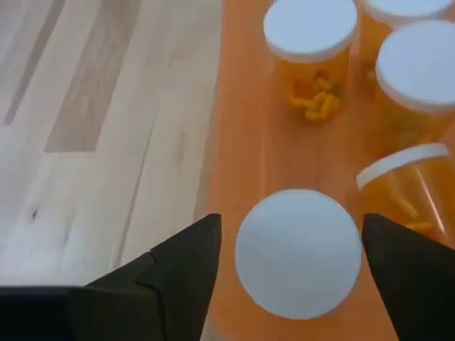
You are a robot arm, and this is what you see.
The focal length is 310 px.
[request] What two moves in the plane normal to the approach direction would put the TCP in line with the pill bottle @ x=436, y=62 (inches)?
[reply] 2.4 inches to the right / 2.1 inches up.
[request] From the tips of the fingers, how far is it to the white cap @ x=299, y=242 (inches)?
[reply] Roughly 0.6 inches.
